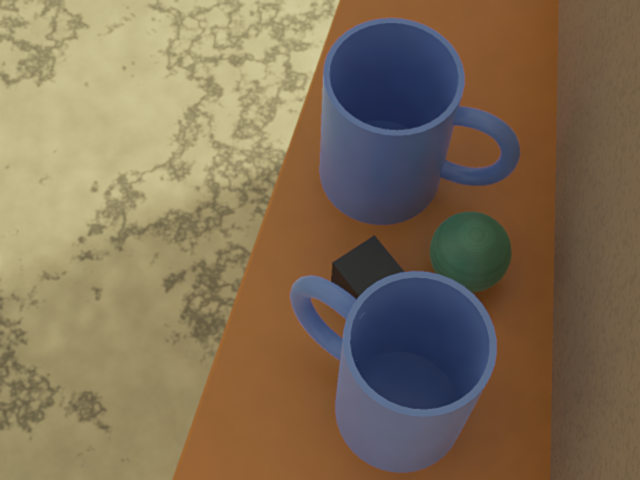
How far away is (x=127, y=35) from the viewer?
165.4cm

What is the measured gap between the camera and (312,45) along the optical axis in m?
1.653

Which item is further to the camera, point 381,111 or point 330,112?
point 381,111

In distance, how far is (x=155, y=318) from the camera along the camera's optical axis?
56.85 inches

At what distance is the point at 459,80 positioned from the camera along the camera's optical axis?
1.641ft

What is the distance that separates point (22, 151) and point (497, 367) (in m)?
1.174

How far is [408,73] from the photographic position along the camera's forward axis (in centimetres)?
54.9

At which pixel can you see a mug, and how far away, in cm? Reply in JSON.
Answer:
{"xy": [404, 362], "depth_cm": 53.2}

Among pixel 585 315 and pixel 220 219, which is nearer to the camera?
pixel 585 315

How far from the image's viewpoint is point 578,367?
478 millimetres

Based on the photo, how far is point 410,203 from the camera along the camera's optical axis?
0.554 meters

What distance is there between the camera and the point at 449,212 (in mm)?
575

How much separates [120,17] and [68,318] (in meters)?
0.525

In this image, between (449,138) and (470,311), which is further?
(449,138)

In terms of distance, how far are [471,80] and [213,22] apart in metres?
1.117

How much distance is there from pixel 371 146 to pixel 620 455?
188mm

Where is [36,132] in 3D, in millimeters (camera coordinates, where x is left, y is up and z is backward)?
(434, 165, -1572)

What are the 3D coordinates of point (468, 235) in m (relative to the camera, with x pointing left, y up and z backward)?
(-0.075, 0.002, -0.522)
